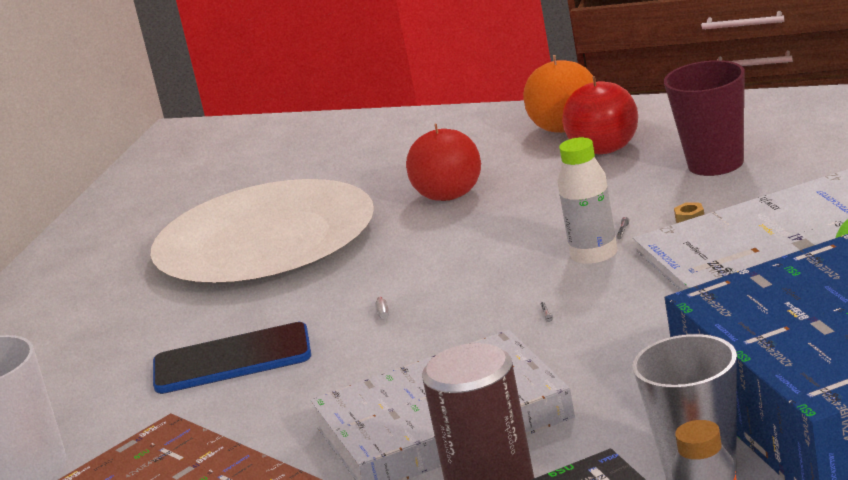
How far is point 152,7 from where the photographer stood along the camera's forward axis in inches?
222.63

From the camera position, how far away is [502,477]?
4.785 ft

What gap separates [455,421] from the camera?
143.9cm

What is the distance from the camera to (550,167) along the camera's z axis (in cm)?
204.6

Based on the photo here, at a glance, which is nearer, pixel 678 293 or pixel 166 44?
pixel 678 293

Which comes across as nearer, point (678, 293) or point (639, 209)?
point (678, 293)

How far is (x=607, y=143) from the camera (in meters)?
2.019

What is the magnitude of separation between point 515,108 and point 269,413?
2.080 feet

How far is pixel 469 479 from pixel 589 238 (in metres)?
0.421

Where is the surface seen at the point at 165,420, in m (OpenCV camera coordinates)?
(-0.216, 0.151, 1.687)

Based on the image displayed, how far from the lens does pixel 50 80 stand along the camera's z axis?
2.165 metres

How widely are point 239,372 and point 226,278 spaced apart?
177 mm

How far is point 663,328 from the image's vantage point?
5.576 feet

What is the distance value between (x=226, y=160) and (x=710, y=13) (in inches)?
57.66

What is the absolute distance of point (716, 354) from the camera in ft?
4.830

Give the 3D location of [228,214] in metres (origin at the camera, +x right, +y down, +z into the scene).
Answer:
(-0.201, -0.026, 2.068)

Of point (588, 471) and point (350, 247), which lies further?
point (350, 247)
